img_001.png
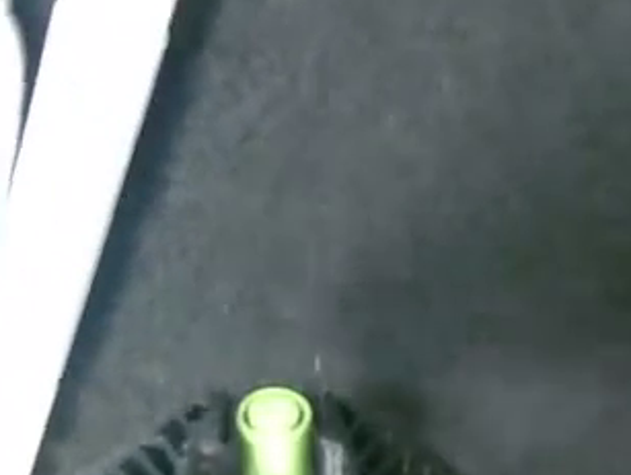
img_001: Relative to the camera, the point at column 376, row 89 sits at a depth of 12.1 cm.
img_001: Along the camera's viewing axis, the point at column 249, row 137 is 12.6 cm out.
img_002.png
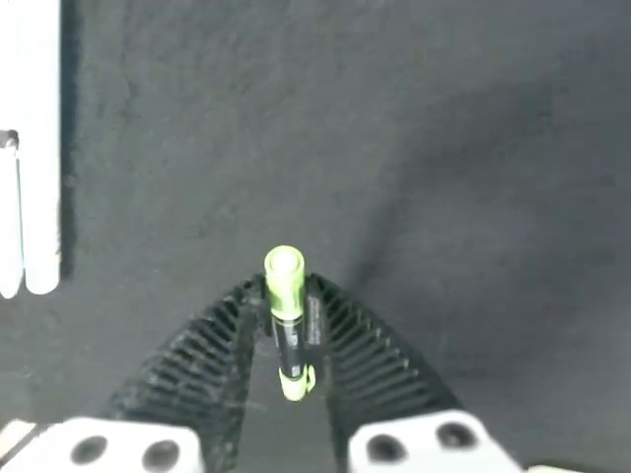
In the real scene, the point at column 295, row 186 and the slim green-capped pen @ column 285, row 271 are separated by 6.8 cm, point to point.
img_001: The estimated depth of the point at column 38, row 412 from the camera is 14.5 cm.
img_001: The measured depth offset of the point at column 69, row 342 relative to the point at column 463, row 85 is 2.0 cm.
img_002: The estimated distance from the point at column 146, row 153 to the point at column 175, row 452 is 13.1 cm.
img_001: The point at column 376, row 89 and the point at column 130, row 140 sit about 3.2 cm from each other.
